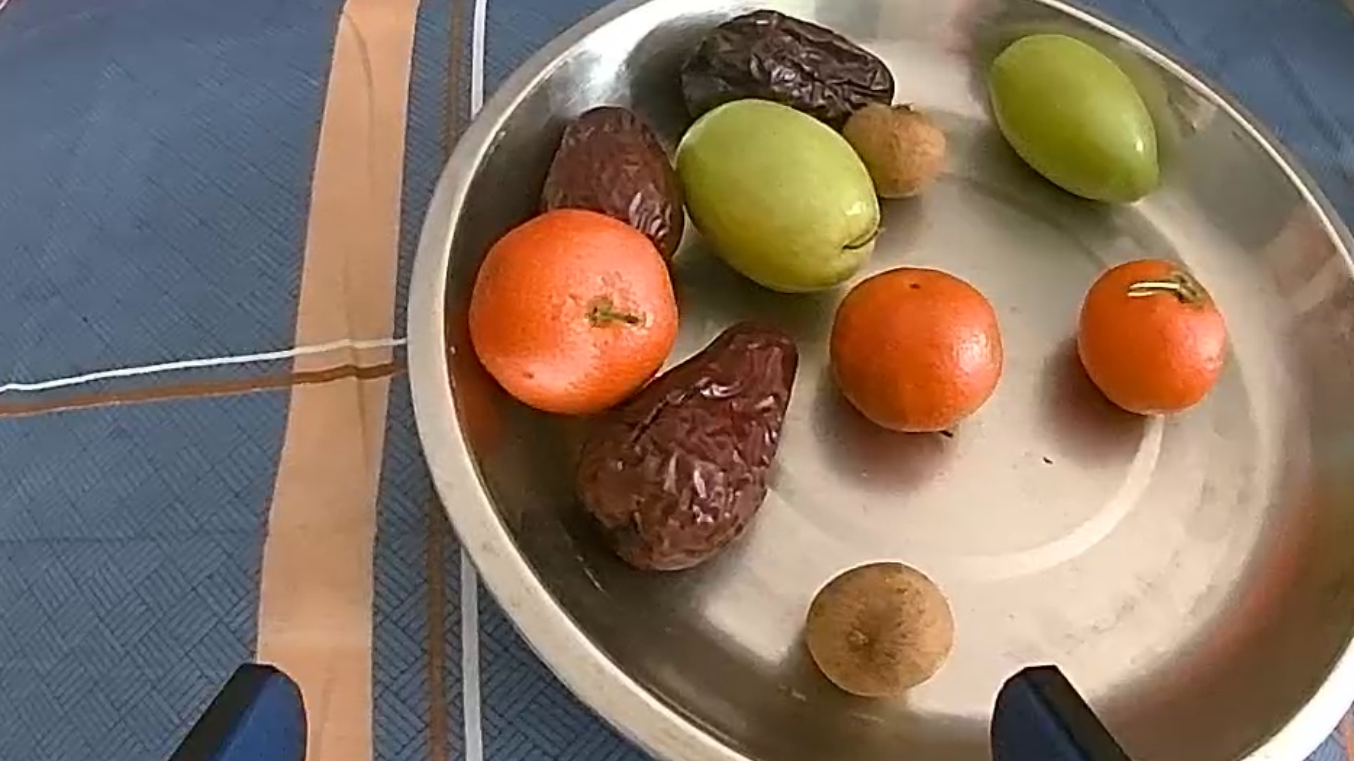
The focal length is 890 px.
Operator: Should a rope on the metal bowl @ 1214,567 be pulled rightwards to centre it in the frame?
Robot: No
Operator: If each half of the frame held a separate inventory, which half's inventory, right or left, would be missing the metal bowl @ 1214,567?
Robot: Left
